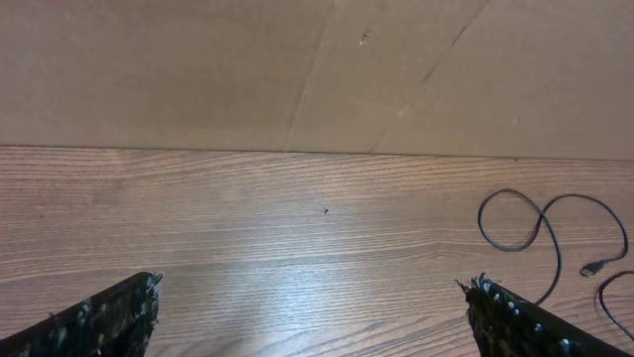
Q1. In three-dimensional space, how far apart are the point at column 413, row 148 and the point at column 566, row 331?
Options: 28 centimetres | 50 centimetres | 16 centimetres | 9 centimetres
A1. 50 centimetres

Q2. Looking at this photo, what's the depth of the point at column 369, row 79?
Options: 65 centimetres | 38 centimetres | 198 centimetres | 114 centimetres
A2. 38 centimetres

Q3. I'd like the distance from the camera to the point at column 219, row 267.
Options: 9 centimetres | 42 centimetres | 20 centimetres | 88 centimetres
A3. 42 centimetres

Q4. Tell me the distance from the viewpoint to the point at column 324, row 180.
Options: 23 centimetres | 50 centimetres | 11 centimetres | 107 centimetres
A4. 50 centimetres

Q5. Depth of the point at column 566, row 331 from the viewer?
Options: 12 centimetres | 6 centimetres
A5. 6 centimetres

